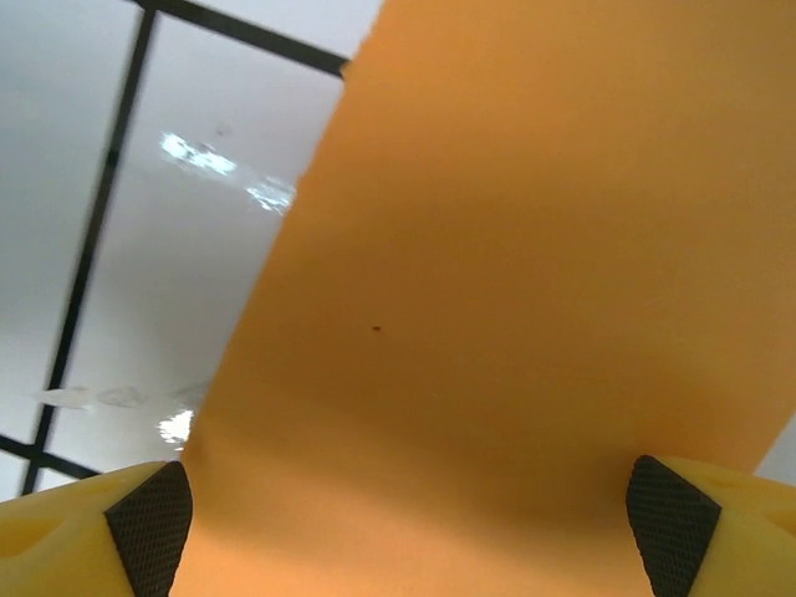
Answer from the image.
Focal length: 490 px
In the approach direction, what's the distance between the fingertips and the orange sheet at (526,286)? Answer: Around 0.8 inches forward.
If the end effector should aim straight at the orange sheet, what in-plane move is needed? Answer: I'd say 0.9 inches right and 1.3 inches up.
